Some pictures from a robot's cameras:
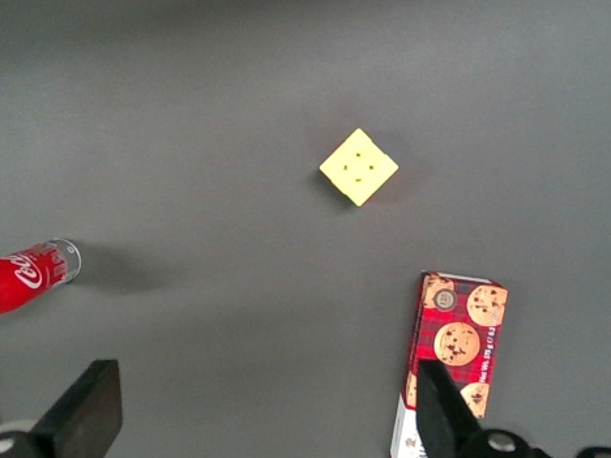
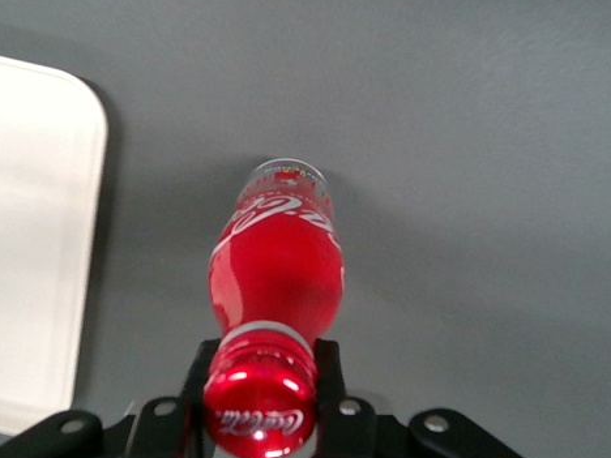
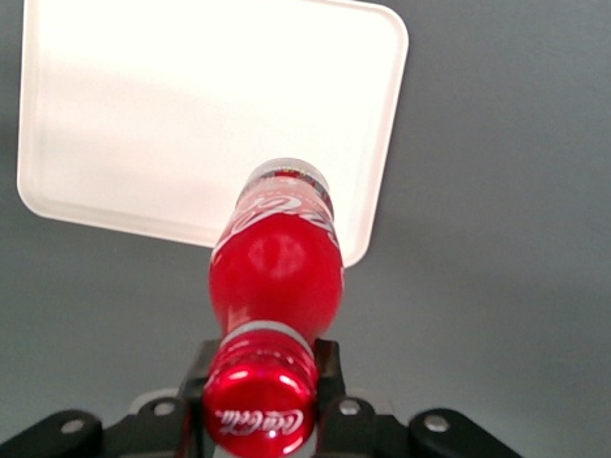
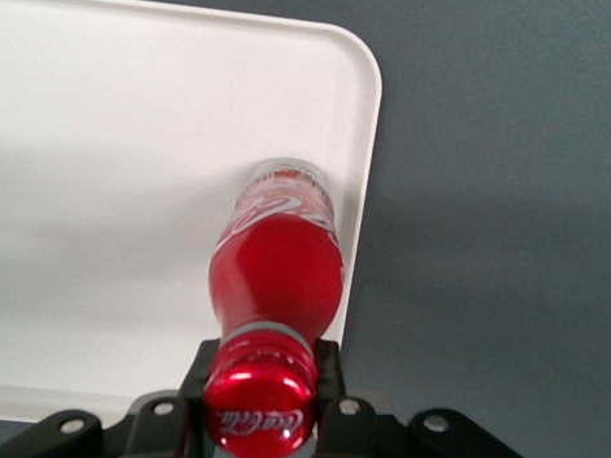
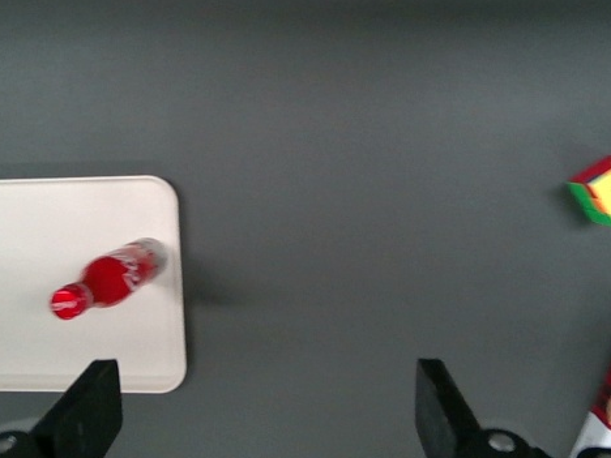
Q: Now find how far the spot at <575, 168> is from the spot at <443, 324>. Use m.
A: 0.233 m.
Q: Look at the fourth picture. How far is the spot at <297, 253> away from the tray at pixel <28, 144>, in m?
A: 0.200 m.
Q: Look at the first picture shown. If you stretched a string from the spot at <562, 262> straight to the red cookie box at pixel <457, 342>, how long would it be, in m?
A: 0.152 m.
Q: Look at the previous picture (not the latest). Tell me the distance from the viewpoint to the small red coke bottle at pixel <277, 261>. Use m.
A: 0.167 m.
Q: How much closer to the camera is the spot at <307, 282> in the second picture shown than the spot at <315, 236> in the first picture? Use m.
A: 0.401 m.
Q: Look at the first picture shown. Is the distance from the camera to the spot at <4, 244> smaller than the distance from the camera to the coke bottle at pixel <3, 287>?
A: No.
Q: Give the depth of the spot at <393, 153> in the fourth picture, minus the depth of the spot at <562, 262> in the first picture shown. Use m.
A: -0.268 m.
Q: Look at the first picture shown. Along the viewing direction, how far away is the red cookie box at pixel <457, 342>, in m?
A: 0.541 m.
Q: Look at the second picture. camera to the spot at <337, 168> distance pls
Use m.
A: 0.322 m.
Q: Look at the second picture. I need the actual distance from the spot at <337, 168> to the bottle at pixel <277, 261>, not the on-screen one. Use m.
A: 0.165 m.
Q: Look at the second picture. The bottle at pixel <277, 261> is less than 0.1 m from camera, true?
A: No.
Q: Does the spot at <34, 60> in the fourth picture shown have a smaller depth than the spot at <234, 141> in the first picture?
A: Yes.
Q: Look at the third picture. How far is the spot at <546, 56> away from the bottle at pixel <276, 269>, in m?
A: 0.439 m.
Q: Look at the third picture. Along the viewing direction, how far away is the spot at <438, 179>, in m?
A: 0.520 m.
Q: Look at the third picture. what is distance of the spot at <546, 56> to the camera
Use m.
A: 0.482 m.
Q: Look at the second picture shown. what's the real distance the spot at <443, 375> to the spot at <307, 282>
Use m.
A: 0.241 m.
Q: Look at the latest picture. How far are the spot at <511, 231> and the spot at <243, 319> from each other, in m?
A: 0.331 m.
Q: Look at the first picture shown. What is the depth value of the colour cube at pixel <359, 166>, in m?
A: 0.498 m.
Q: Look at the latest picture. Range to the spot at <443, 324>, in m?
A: 0.606 m.
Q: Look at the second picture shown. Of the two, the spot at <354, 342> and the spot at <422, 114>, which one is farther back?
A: The spot at <354, 342>.
